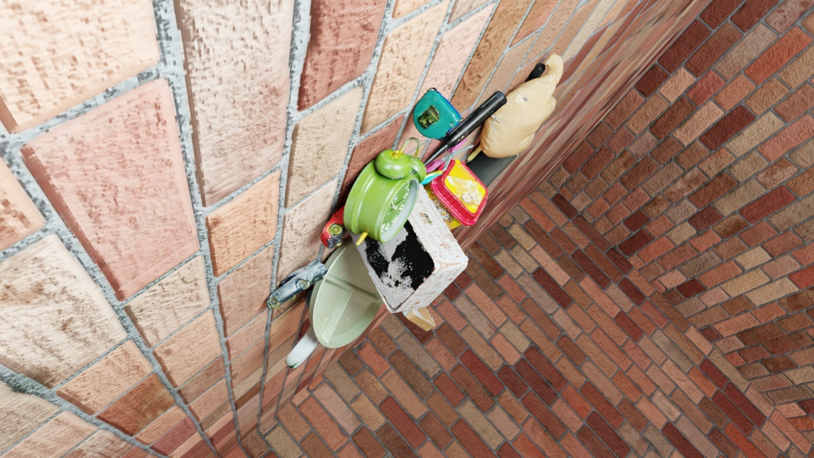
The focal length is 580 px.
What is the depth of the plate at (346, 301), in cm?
108.5
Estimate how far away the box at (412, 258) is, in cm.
95.7
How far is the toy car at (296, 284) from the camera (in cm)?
93.7
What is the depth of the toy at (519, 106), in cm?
106.2
